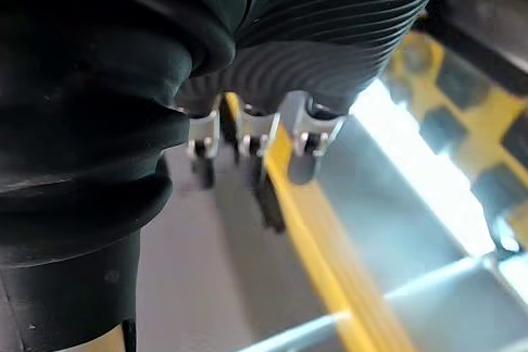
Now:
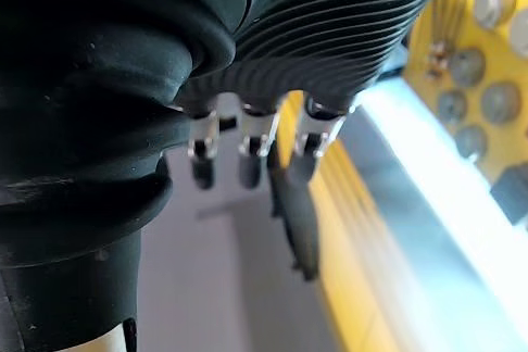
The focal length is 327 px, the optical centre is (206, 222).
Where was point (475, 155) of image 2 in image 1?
[405, 103]
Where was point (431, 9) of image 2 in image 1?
out of view
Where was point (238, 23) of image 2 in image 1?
on the gripper
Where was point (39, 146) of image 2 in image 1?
on the gripper
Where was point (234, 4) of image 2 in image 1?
on the gripper
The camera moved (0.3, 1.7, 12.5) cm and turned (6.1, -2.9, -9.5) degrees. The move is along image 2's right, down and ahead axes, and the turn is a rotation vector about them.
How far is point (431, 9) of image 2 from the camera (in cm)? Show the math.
Match in image 1: out of view, so can't triangulate
Depth by eye: about 80.8 cm
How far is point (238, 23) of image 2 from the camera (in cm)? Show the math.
Match in image 1: it moves with the camera, so can't triangulate
Depth by eye: about 7.0 cm
